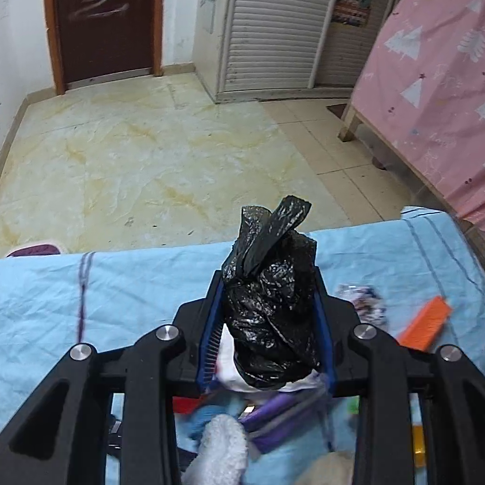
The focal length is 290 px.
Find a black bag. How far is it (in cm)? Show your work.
Location: (267, 272)
Edge pixels: (225, 294), (314, 291)
Apparent span = sqrt((314 - 225)^2 + (294 - 291)^2) = 89 px
True span ≈ 3.3 cm
Distance = focal length * true span / apparent span = 290 * 3.3 / 89 = 10.8 cm
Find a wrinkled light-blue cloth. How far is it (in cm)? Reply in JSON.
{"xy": [417, 256], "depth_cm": 30.6}
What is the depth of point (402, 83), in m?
1.300
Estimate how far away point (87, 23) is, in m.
1.509
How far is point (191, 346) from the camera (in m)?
0.072
